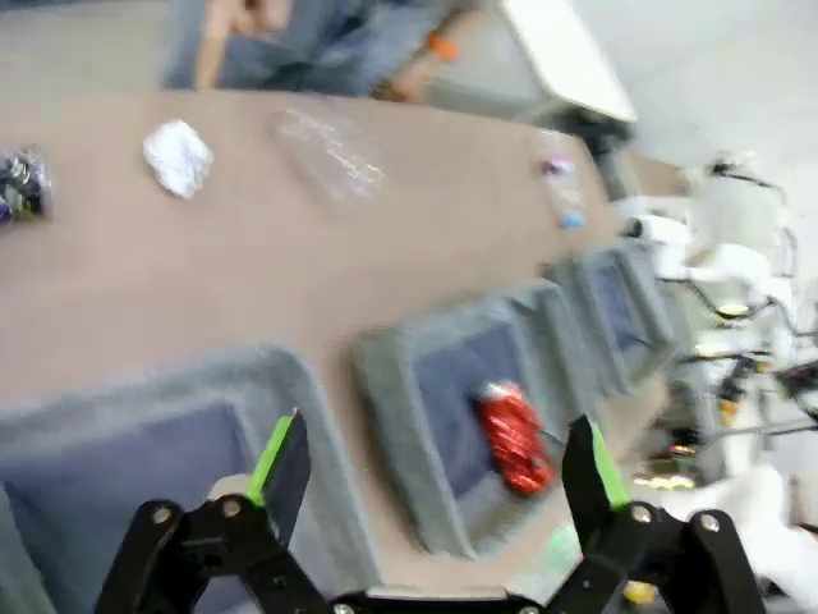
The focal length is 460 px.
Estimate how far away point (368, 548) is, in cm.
30.3
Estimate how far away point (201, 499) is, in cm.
30.7
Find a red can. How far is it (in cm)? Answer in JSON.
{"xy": [509, 421], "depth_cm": 49.0}
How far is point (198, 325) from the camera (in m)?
0.347
